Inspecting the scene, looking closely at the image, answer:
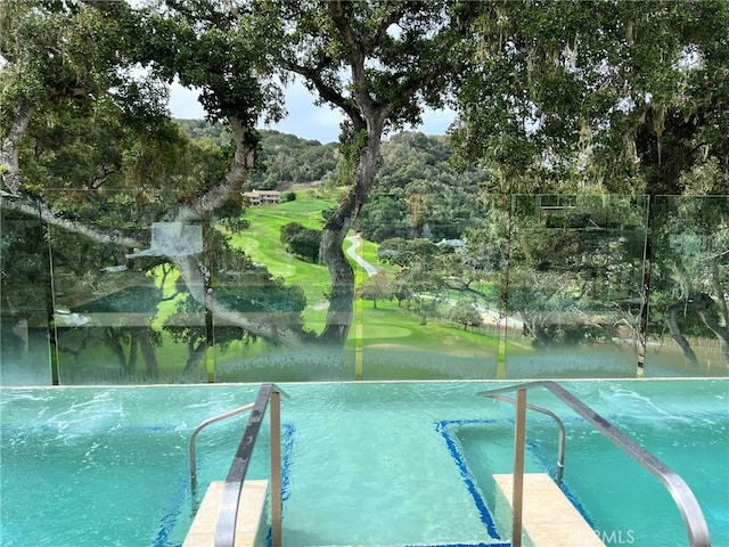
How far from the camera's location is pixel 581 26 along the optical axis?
539cm

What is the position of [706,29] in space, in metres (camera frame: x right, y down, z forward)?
(3.75, -2.68, 6.00)

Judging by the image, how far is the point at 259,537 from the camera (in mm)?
2426

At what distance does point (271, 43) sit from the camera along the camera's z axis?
621 centimetres

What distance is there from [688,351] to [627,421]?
5.17 ft

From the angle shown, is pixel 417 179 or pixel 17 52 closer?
pixel 17 52

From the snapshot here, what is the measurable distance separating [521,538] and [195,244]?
3611 millimetres

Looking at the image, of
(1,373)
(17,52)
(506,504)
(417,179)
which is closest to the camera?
(506,504)

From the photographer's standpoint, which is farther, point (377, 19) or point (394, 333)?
point (377, 19)

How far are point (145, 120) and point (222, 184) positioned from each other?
117 cm

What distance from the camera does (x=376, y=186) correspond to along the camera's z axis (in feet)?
26.8

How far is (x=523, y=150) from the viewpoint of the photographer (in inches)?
226

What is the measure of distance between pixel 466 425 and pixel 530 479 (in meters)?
1.06

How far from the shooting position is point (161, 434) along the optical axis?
395 cm

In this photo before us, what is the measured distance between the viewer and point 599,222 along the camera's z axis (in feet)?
16.8

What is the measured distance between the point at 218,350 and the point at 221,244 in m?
0.98

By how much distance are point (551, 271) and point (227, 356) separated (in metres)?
3.14

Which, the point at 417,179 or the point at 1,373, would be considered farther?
the point at 417,179

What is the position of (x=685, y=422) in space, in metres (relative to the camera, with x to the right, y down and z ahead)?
(2.48, 1.15, 4.23)

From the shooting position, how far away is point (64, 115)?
745 centimetres

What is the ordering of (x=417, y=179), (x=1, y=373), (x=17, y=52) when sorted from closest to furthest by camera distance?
(x=1, y=373) → (x=17, y=52) → (x=417, y=179)

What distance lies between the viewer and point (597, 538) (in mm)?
2350

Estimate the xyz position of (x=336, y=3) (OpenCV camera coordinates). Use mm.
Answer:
(-304, -2938, 5969)
